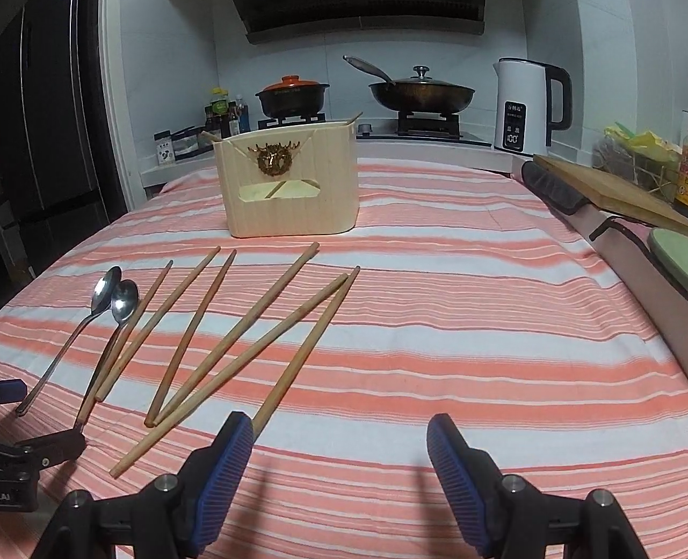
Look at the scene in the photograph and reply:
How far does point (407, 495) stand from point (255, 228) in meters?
0.342

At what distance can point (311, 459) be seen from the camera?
5.60 inches

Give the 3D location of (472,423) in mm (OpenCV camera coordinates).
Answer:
(69, 75, 154)

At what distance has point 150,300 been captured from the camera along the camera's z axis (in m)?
0.287

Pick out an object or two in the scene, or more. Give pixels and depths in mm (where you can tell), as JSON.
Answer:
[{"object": "table", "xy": [505, 333], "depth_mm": 213}, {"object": "wooden cutting board", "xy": [617, 194]}, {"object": "kettle", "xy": [526, 108], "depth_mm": 597}]

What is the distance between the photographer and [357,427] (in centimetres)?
15.9

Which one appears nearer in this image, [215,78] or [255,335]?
[255,335]

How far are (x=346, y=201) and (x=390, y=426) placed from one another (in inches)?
10.85

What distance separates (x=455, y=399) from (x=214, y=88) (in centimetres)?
148.3

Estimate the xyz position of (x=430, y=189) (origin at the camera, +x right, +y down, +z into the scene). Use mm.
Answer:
(148, -158, 543)

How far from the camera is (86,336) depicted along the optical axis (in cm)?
24.2

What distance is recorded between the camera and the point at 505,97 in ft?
2.045

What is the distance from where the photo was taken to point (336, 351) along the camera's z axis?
0.693 feet

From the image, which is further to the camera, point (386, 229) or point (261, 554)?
point (386, 229)

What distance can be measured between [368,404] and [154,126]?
44.15 inches

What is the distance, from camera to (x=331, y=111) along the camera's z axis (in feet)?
4.068

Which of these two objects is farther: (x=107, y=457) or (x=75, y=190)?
(x=75, y=190)

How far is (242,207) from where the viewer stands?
0.381m
